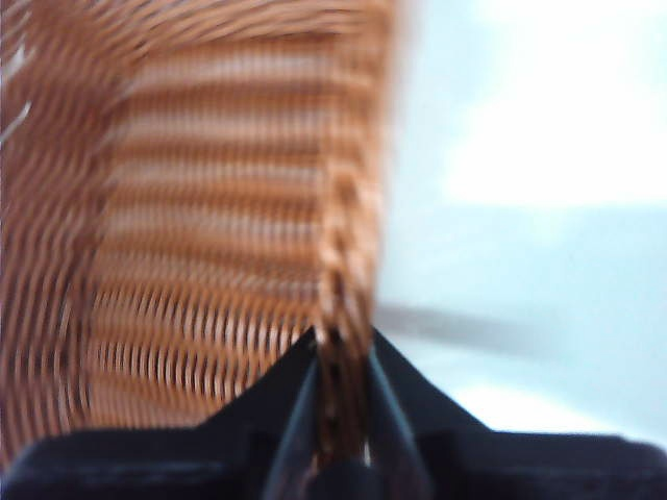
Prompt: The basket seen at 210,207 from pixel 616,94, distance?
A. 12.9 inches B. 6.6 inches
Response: B

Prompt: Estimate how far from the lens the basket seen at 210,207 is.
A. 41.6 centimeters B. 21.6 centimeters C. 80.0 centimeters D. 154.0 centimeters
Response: B

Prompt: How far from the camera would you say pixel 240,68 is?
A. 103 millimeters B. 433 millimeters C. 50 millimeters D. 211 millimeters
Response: D

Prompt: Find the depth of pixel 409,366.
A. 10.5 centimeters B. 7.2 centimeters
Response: A

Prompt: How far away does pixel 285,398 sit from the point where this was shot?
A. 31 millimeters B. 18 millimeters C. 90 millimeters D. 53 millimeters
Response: C

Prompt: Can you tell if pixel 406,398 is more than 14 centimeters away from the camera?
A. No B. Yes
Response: A

